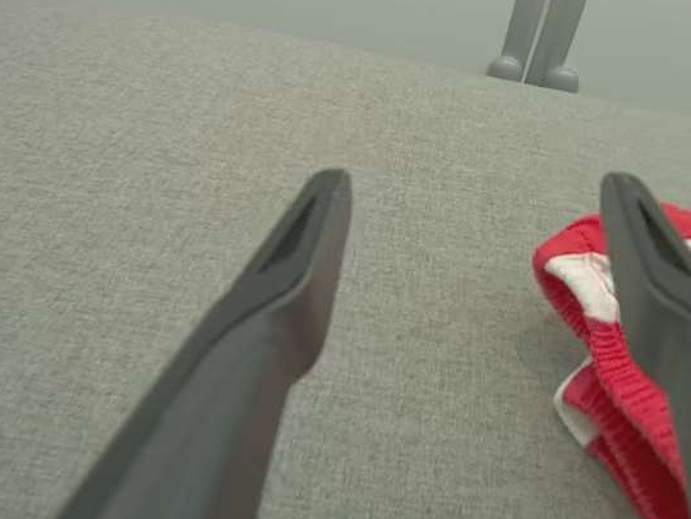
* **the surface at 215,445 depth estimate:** 0.070m
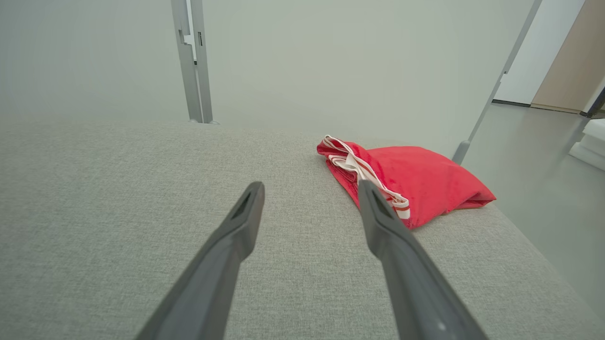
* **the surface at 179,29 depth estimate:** 0.637m
